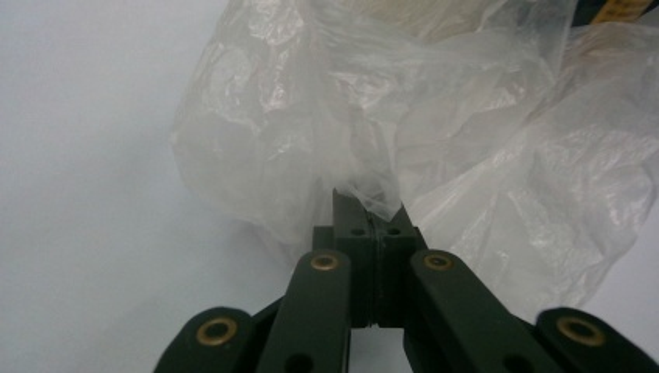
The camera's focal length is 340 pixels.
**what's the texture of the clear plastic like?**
It's crinkled and wrinkled, with shiny highlights along the folds.

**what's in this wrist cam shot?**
A dark gripper with its jaws closed at a crumpled, see-through plastic bag on a plain pale surface, with a dark and orange-yellow item partly visible at the top right.

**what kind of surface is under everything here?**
plain, smooth whitish surface

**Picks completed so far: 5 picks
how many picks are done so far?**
5 picks have been completed so far.

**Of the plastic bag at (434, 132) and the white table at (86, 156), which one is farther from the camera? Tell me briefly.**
The plastic bag, by depth.

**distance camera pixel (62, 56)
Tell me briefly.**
The depth is 14.1 centimetres.

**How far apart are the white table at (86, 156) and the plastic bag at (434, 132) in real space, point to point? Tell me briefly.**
Looks like 13.3 centimetres.

